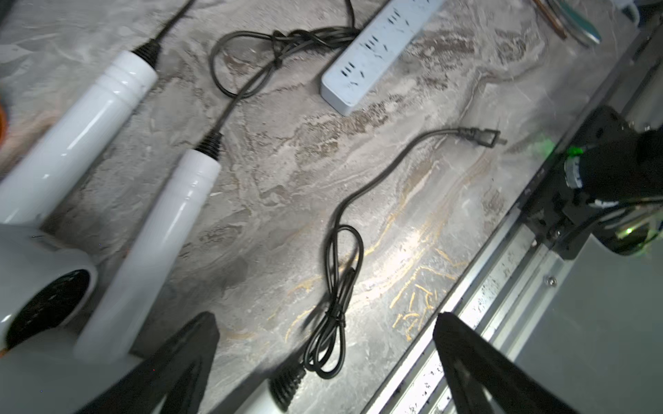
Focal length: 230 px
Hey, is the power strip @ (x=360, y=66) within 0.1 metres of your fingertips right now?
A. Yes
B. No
B. No

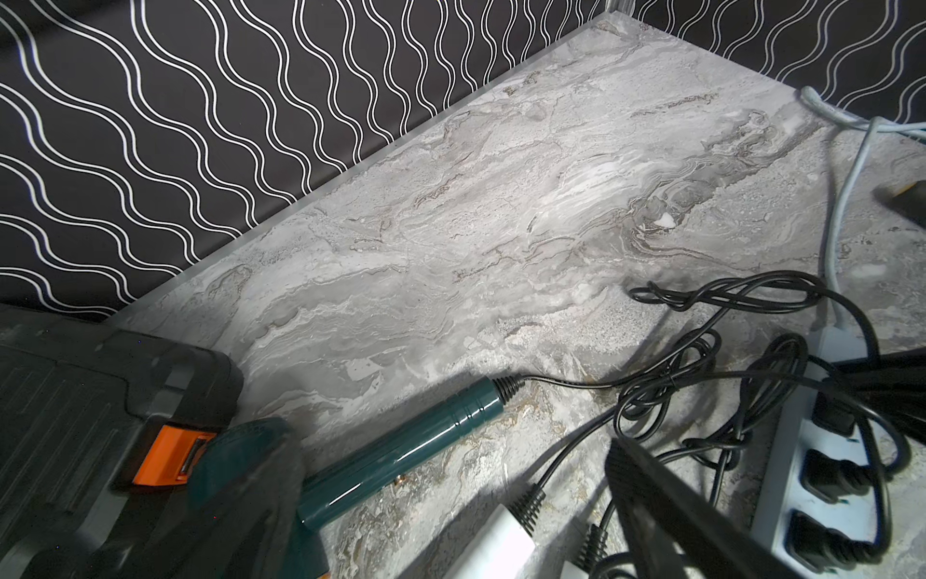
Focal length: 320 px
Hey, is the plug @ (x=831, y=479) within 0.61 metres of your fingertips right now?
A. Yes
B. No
A. Yes

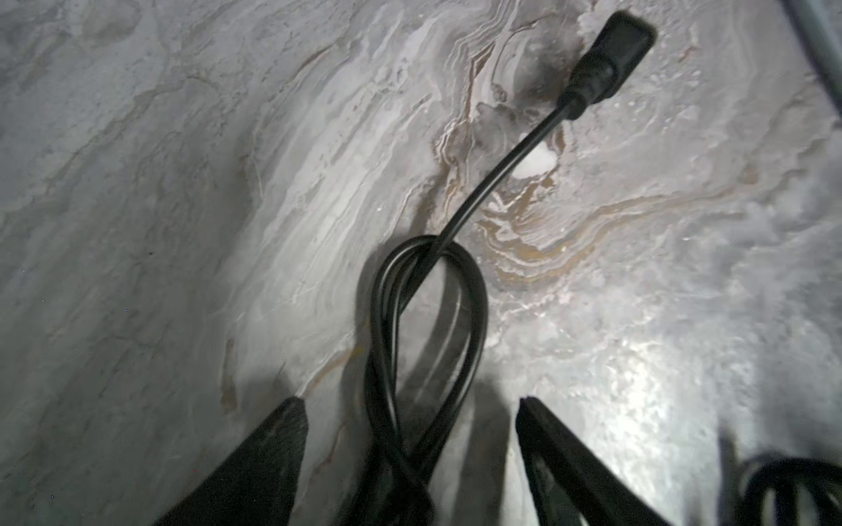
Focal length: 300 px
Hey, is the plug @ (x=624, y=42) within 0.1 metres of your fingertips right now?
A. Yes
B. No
B. No

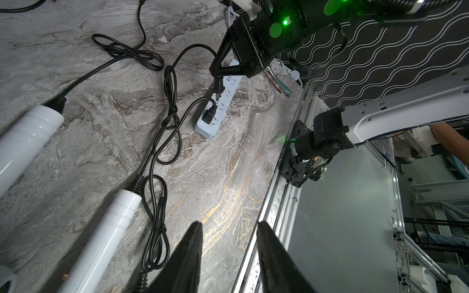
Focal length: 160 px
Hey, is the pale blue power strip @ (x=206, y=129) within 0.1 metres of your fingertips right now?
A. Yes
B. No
B. No

